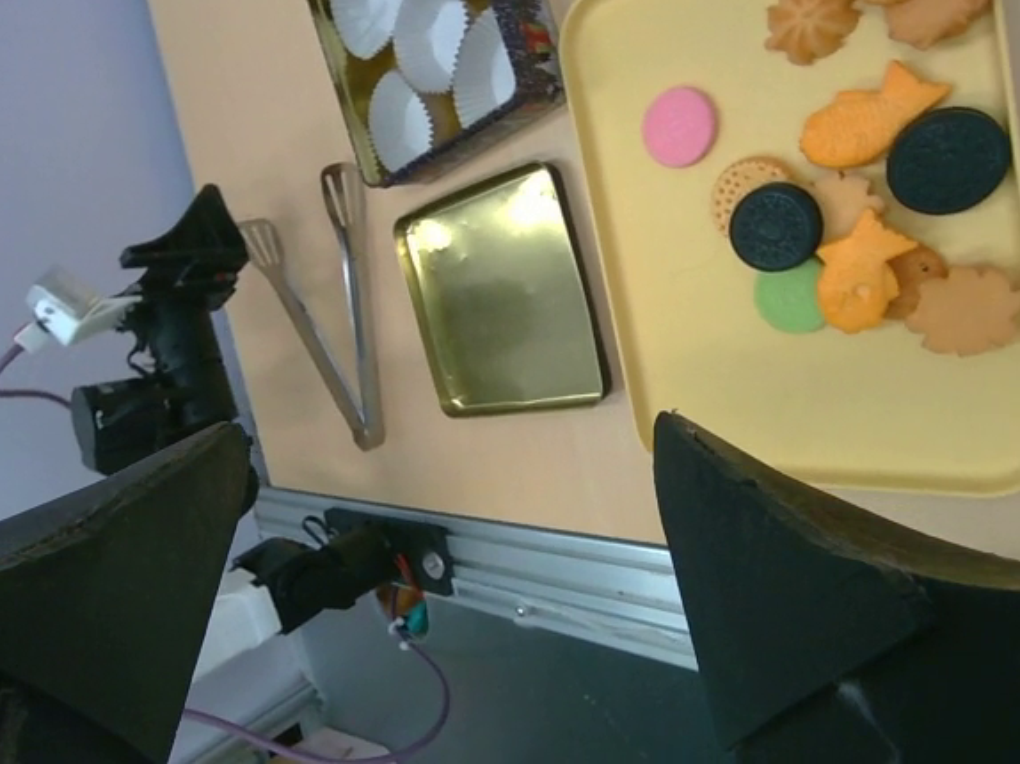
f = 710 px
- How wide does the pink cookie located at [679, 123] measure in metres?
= 0.044
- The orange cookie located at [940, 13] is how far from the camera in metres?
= 0.297
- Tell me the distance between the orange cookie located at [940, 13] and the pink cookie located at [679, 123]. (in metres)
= 0.134
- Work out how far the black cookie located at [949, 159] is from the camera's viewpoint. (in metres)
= 0.304
